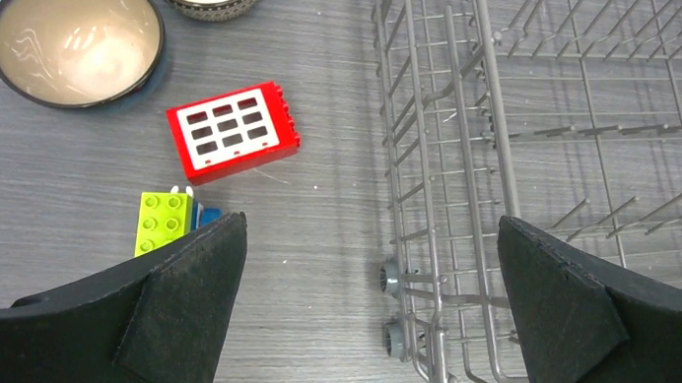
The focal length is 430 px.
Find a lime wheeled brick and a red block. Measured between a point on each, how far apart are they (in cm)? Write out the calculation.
Lime wheeled brick: pixel (165, 220), depth ≈ 30.5 cm
Red block: pixel (235, 135), depth ≈ 36.4 cm
Difference in the image plane ≈ 7.3 cm
Depth difference = 36.4 - 30.5 = 5.9 cm
Total distance = sqrt(difference in the image plane^2 + depth difference^2) = sqrt(7.3^2 + 5.9^2) = 9.4 cm
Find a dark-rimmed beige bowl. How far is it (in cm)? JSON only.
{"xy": [75, 30], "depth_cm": 35.4}
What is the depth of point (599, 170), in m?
0.46
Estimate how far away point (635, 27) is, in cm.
51.6
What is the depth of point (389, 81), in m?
0.43
